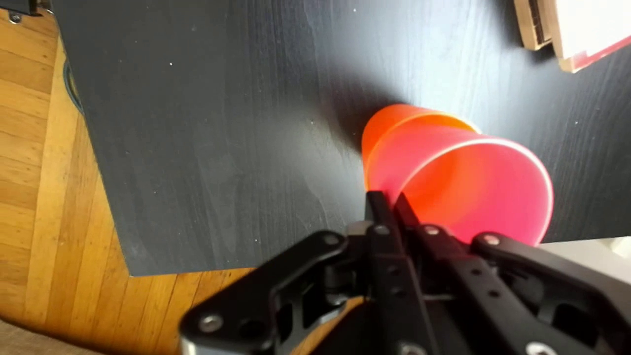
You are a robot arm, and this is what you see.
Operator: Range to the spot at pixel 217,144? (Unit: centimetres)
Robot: 28.5 centimeters.
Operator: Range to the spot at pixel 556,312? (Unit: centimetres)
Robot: 10.2 centimeters.
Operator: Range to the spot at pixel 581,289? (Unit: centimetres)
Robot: 9.7 centimeters.
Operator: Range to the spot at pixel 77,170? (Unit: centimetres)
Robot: 74.5 centimeters.
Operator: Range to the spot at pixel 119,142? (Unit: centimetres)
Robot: 27.7 centimeters.
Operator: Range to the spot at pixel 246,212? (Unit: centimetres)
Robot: 31.0 centimeters.
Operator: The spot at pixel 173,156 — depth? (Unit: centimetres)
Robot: 28.5 centimeters from the camera.
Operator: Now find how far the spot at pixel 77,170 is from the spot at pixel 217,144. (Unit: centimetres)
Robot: Somewhere around 62.1 centimeters.
